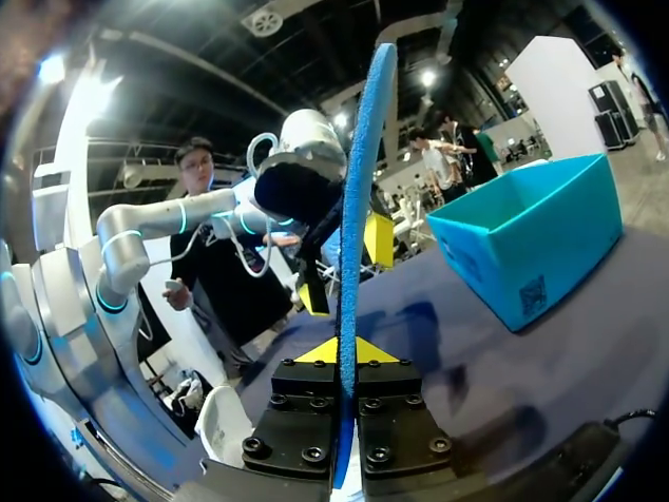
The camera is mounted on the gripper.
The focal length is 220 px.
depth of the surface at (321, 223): 24.8 cm.
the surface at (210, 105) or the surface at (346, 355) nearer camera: The surface at (346, 355).
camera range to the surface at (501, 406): 12.6 cm.
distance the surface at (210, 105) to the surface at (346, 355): 565.3 cm.
